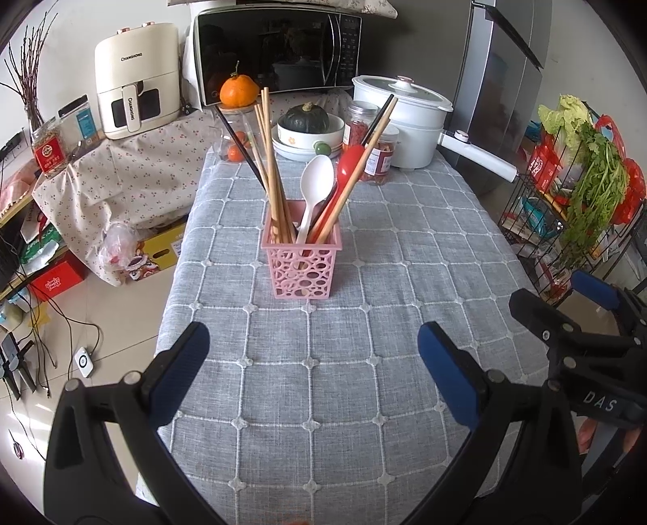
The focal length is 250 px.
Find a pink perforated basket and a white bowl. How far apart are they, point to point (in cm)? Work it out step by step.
Pink perforated basket: pixel (299, 268), depth ≈ 26.4 cm
White bowl: pixel (333, 137), depth ≈ 46.8 cm
Difference in the image plane ≈ 26.0 cm
Depth difference = 46.8 − 26.4 = 20.4 cm
Distance = √(difference in the image plane² + depth difference²) = √(26.0² + 20.4²) = 33.0 cm
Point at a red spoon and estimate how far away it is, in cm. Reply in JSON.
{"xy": [349, 161], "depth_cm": 22.6}
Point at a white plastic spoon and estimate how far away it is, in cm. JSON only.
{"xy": [318, 179], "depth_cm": 25.9}
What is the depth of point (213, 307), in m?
0.290
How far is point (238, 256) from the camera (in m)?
0.347
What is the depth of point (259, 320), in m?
0.285
